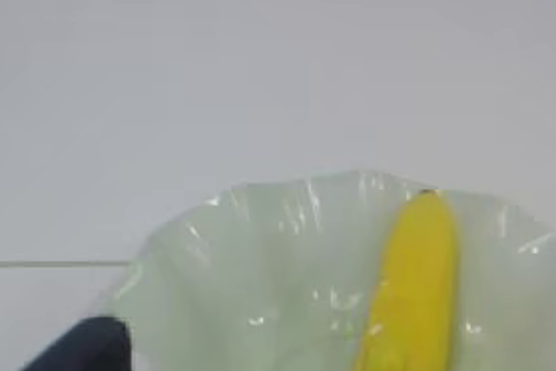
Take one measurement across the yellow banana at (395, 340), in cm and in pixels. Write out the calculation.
Physical size ≈ 3.7 cm
Opposite edges: (365, 333), (448, 354)
Size in pixels = sqrt((448 - 365)^2 + (354 - 333)^2) = 86 px
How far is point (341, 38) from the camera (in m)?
0.848
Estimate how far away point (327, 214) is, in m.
0.492
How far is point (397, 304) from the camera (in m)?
0.428
